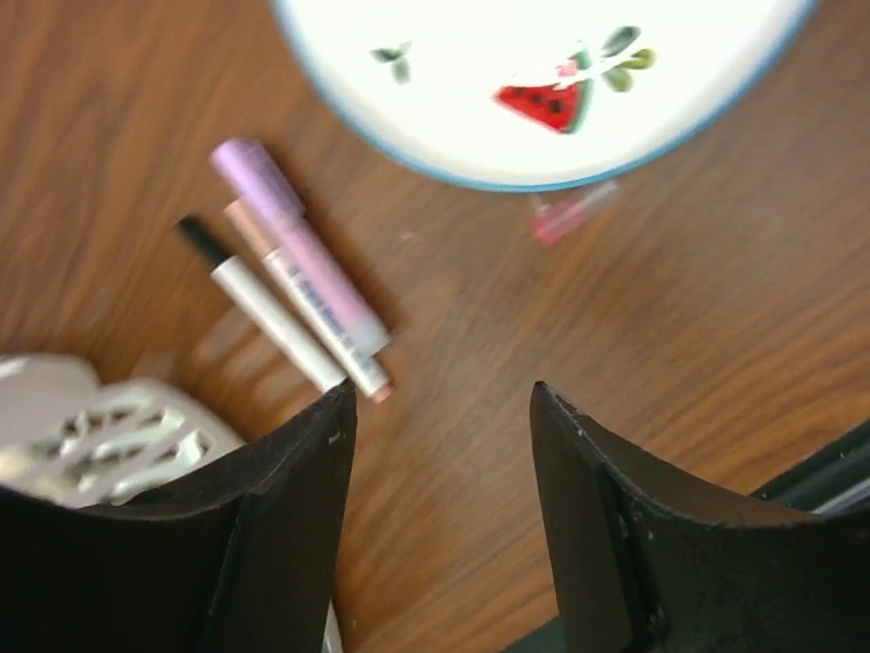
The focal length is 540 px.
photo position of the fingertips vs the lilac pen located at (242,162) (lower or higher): lower
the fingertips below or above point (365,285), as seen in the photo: below
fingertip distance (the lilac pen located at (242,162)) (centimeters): 16
